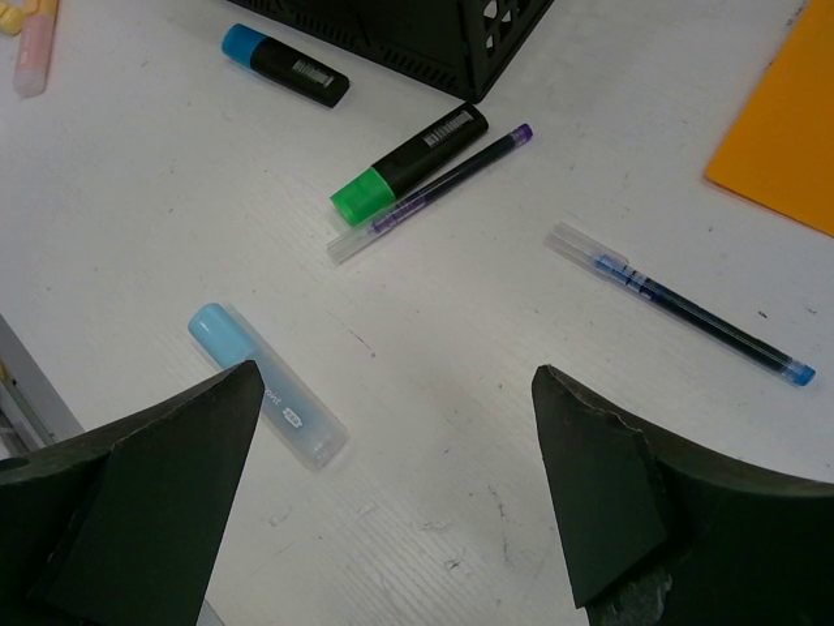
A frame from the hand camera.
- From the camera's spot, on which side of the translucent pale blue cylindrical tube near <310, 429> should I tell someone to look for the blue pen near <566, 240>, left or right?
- Right.
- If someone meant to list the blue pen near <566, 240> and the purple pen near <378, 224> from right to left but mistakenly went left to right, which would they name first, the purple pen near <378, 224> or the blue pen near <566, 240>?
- The purple pen.
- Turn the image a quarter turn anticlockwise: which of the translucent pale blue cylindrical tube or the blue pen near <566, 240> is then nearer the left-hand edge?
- The blue pen.
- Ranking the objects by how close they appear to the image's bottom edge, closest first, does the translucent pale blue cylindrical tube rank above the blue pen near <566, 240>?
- Yes.
